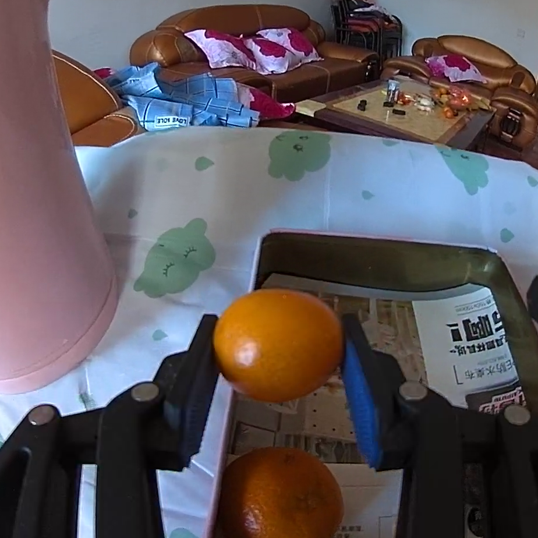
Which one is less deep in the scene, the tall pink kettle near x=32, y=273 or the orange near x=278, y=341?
I'd say the orange.
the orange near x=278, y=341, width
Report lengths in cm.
Maybe 3.7 centimetres.
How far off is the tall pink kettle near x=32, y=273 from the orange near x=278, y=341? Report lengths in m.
The distance is about 0.126 metres.
